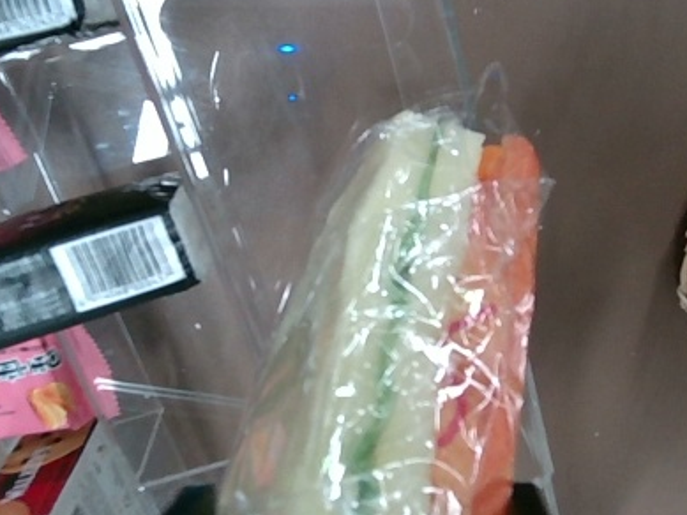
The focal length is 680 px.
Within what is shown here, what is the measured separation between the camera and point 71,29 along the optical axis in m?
0.176

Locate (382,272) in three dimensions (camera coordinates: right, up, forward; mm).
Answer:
(9, -3, 148)

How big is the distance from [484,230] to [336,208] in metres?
0.037

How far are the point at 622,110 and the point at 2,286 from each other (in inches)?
10.78

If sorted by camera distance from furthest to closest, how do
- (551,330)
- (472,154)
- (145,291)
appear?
(551,330) > (145,291) > (472,154)

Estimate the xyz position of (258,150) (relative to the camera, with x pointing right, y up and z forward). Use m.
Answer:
(-0.039, 0.050, 0.326)

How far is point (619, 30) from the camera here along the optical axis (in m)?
0.310

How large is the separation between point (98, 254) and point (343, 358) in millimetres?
89

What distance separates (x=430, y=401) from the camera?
0.139 m

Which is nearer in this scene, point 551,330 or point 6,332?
point 6,332

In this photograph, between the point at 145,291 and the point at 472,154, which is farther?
the point at 145,291

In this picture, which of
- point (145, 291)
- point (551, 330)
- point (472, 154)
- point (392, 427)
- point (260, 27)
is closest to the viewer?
point (392, 427)

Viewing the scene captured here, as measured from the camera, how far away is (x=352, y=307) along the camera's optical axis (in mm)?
146

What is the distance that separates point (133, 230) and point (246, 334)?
0.167 metres

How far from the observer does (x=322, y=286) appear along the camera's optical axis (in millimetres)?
157

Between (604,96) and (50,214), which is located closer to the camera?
(50,214)

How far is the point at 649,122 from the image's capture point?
1.062 feet

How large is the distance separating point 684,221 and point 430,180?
0.793ft

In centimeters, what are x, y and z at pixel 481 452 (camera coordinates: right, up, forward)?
(2.9, -4.1, 14.0)

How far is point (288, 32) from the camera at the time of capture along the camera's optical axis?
0.310 meters

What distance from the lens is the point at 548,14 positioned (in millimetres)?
308

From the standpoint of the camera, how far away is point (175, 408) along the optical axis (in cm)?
36.4
